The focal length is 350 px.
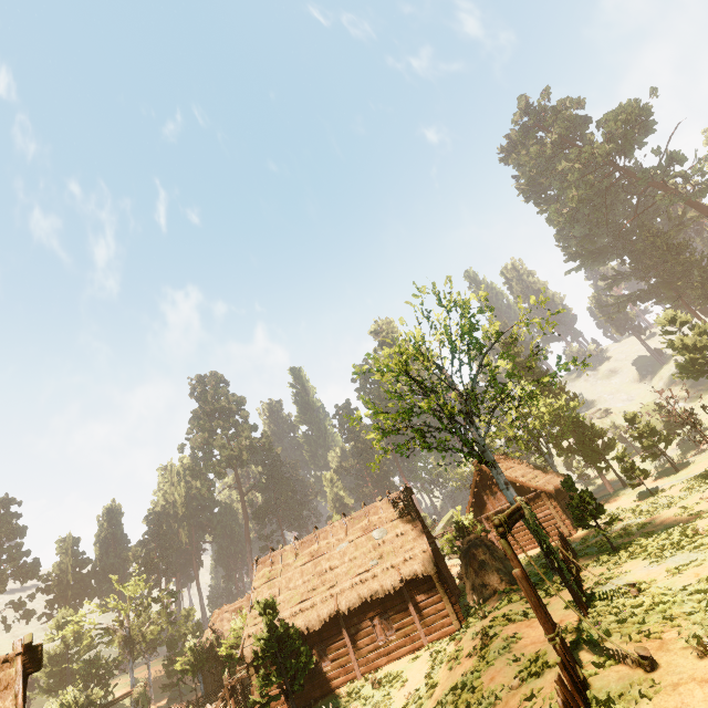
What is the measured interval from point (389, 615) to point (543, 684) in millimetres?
12782

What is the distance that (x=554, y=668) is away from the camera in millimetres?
9297

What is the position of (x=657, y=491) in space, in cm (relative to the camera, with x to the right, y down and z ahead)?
(2415, 1095, 2816)

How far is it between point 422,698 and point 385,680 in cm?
419

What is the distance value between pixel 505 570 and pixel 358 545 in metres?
8.81

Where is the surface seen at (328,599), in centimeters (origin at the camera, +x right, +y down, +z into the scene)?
(-153, 1441, 2081)

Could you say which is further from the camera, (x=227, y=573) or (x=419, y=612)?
(x=227, y=573)

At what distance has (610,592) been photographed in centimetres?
1172

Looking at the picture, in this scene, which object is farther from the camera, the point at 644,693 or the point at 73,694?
the point at 73,694

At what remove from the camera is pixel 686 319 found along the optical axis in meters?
35.8

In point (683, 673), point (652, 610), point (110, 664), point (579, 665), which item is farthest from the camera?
point (110, 664)

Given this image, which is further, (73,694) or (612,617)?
(73,694)

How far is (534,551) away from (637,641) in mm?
23072

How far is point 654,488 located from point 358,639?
27.9 metres

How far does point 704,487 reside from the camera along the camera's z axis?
2225 centimetres

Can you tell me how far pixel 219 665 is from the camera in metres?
30.6

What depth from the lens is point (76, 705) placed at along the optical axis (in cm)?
2898

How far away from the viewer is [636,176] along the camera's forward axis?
55906 millimetres

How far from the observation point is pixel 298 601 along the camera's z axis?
21703 millimetres

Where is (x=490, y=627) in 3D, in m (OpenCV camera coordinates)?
(5.44, 10.90, 14.09)

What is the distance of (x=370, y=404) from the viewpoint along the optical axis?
1994 centimetres

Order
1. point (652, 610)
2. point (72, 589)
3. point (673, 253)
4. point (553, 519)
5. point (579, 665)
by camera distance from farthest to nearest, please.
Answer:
point (72, 589) → point (673, 253) → point (553, 519) → point (652, 610) → point (579, 665)

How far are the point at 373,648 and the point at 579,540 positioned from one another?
16.4 meters
